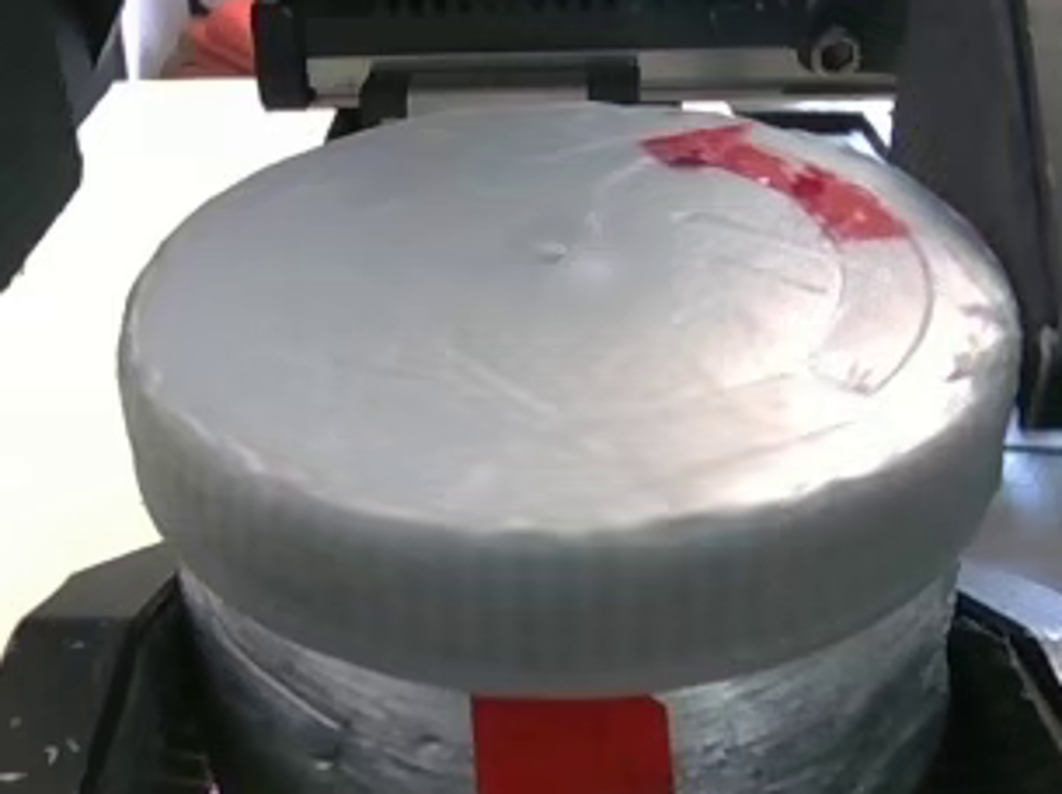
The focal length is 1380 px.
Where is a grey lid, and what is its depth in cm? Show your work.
Position in the image: (520, 402)
Opposite edges: (127, 400), (1008, 400)
Span in pixels = 1008 - 127 = 881 px
True span ≈ 4.3 cm
Depth = focal length * true span / span in pixels = 1380 * 4.3 / 881 = 6.7 cm
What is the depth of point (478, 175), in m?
0.084
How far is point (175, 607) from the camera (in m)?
0.084
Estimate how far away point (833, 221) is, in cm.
7.6
